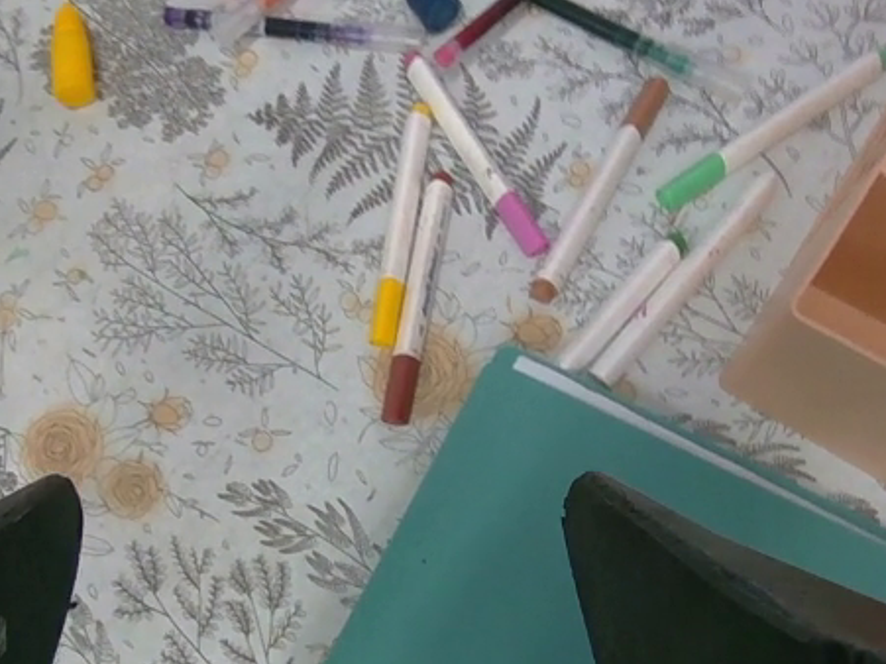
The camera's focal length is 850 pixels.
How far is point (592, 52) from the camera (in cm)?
41.7
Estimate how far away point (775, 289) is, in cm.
37.1
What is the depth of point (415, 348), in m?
0.38
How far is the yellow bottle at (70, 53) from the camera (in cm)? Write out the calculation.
Physical span ≈ 5.8 cm
Endpoints: (66, 2), (75, 106)
Apparent span = √((75 - 66)² + (106 - 2)²) = 104 px
Distance from the camera = focal length · physical span / apparent span = 850 · 5.8 / 104 = 47.4 cm
